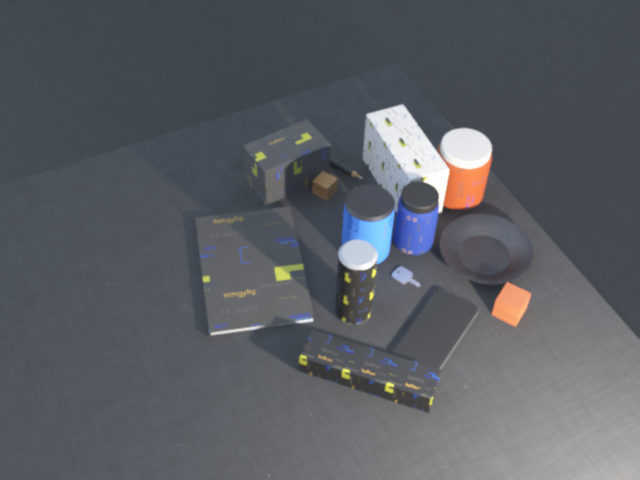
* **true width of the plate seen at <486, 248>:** 0.14 m.
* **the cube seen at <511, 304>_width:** 0.04 m.
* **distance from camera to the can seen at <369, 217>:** 1.26 m.
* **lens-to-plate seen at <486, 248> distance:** 1.37 m.
